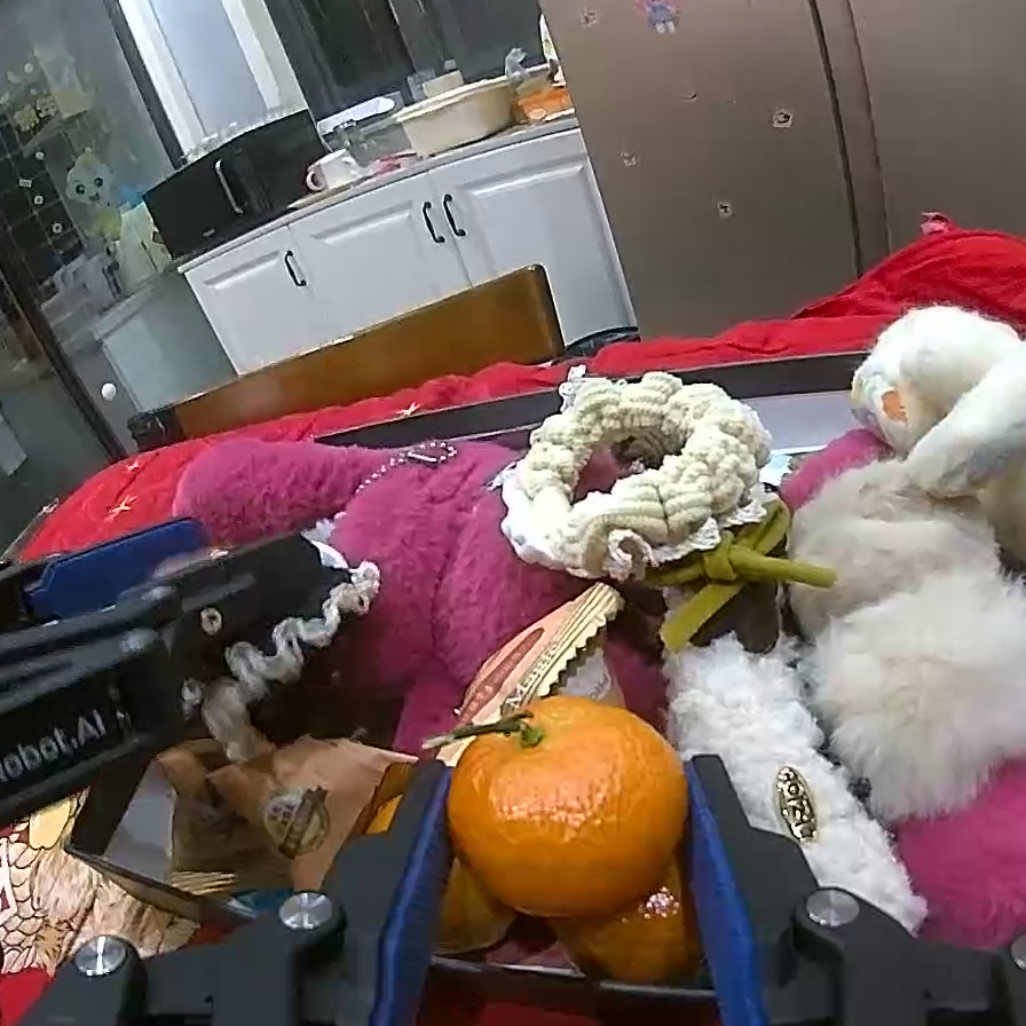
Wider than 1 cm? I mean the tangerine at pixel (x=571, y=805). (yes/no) yes
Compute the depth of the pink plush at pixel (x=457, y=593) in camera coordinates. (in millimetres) Its depth is about 173 mm.
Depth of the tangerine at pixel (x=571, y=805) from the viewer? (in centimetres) About 10 cm from the camera.
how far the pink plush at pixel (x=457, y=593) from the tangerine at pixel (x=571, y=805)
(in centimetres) Somewhere around 9 cm.
